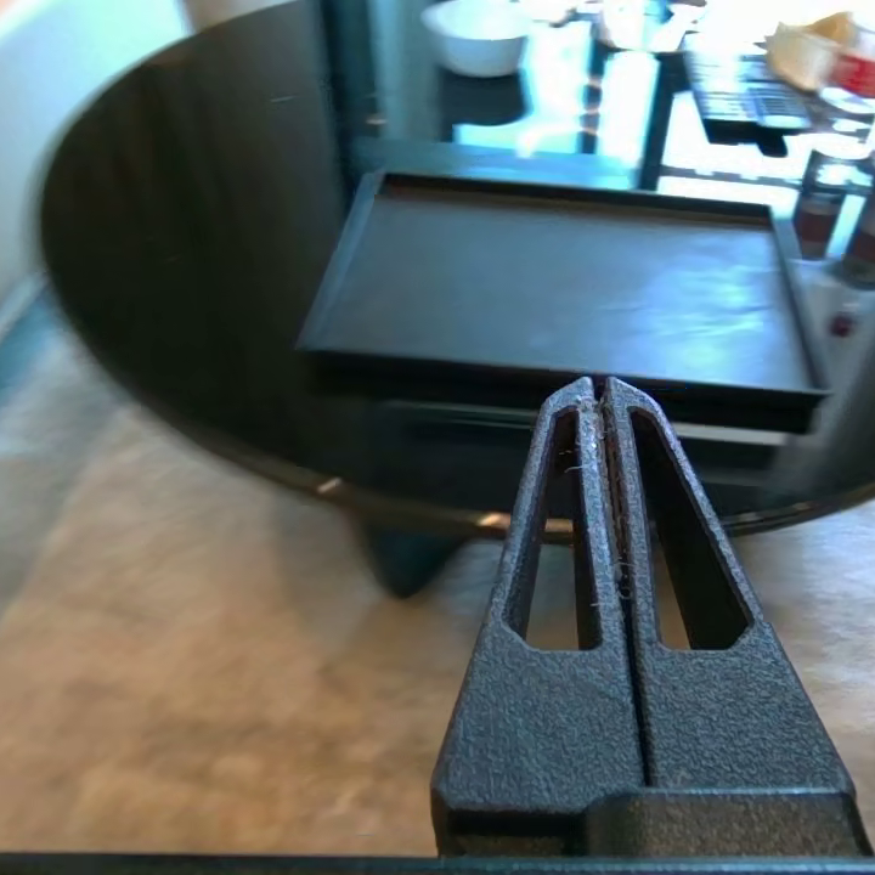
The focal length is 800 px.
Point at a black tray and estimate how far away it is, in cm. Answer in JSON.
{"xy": [511, 287], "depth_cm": 59.1}
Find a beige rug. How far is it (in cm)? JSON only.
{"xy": [203, 709], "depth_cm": 82.1}
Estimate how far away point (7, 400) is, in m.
1.110
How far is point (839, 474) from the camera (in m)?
0.490
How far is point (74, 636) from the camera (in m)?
0.871
